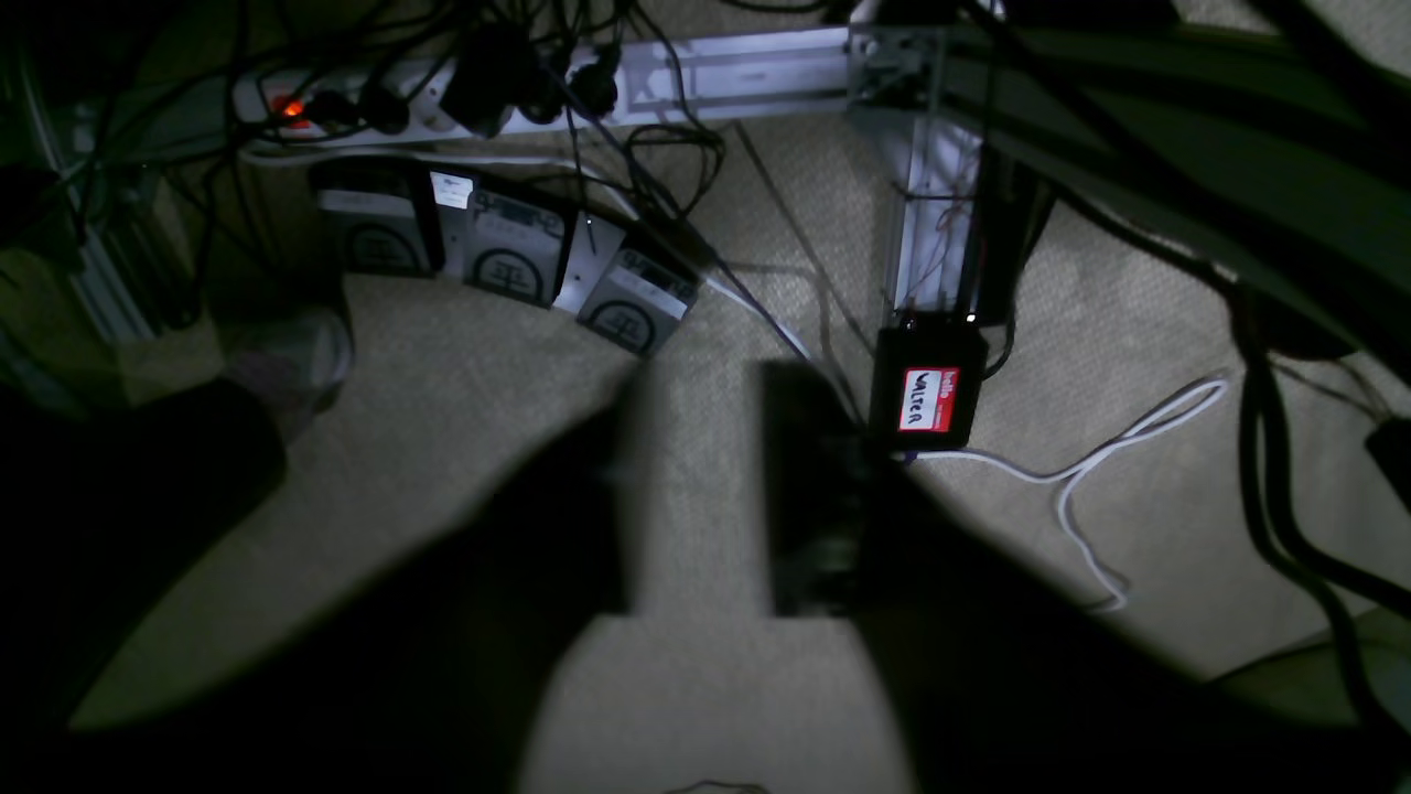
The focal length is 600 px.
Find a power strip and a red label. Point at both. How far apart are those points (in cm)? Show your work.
Power strip: at (432, 88), depth: about 45.4 cm
Red label: at (929, 397), depth: about 60.1 cm
Offset in the image plane: about 49.0 cm
Depth offset = 60.1 - 45.4 = 14.7 cm
Straight-line distance = sqrt(offset in the image plane^2 + depth offset^2) = sqrt(49.0^2 + 14.7^2) = 51.2 cm
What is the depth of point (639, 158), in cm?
57.0
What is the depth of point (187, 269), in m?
0.626
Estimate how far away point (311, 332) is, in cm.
63.9
